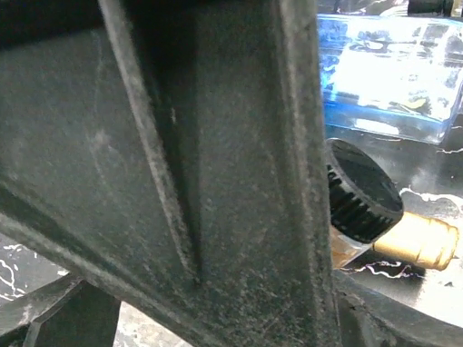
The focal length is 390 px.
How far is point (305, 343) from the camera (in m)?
0.07
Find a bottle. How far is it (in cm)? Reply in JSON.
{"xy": [401, 79], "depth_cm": 23.4}
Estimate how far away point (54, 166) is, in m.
0.06
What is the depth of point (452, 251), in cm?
21.4
